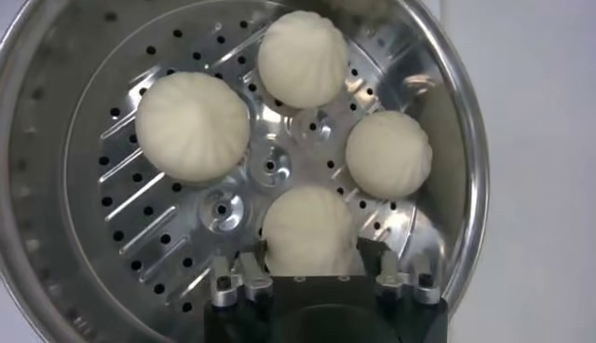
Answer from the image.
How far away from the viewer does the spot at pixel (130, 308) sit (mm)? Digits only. 203
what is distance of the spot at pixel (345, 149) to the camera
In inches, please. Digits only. 10.3
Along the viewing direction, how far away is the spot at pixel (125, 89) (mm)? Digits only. 224
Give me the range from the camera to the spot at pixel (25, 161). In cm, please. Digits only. 16.1
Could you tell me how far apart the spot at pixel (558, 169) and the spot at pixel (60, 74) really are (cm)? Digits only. 56.9
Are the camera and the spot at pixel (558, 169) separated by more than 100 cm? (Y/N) N
